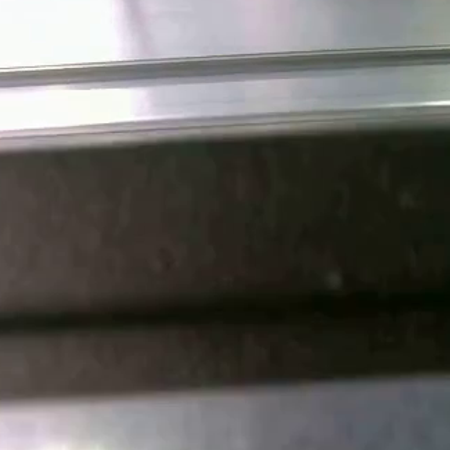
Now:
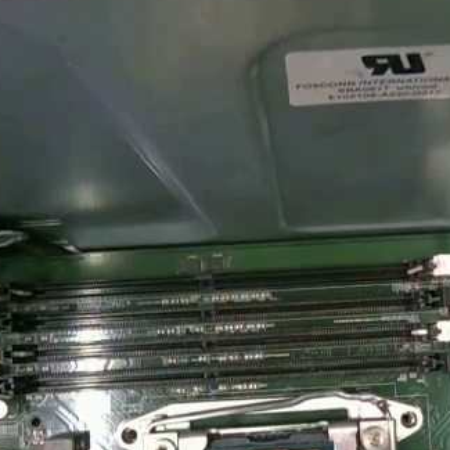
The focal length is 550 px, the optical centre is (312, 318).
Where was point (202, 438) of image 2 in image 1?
out of view
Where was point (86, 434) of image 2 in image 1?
out of view
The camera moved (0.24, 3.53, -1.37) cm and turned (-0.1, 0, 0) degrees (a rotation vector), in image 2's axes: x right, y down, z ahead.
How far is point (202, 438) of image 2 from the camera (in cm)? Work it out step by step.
Match in image 1: out of view, so can't triangulate
Depth ≈ 17.8 cm
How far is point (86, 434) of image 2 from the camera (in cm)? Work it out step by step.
Match in image 1: out of view, so can't triangulate
Depth ≈ 18.4 cm
